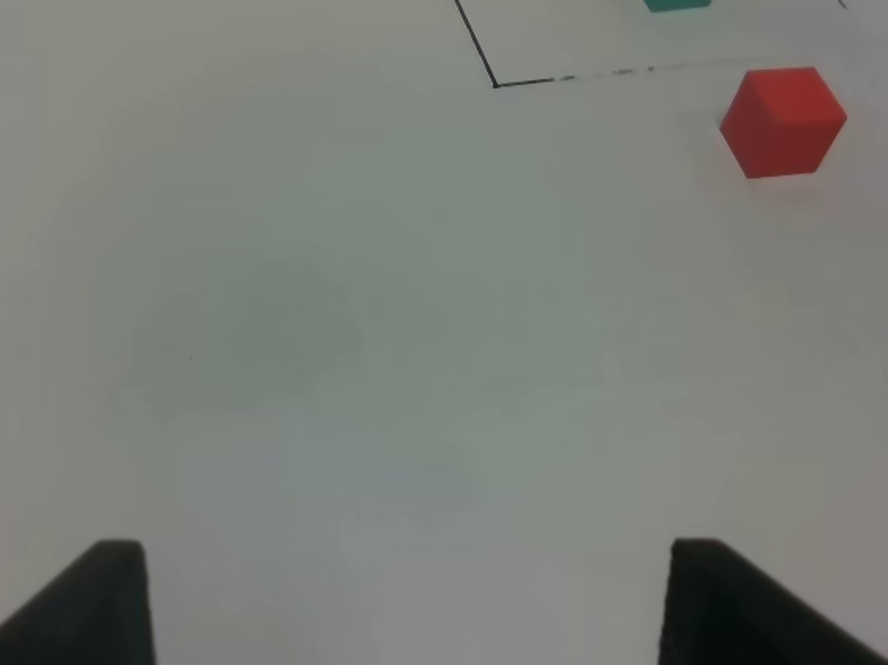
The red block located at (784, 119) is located 16.3 inches from the end effector's fingertips.
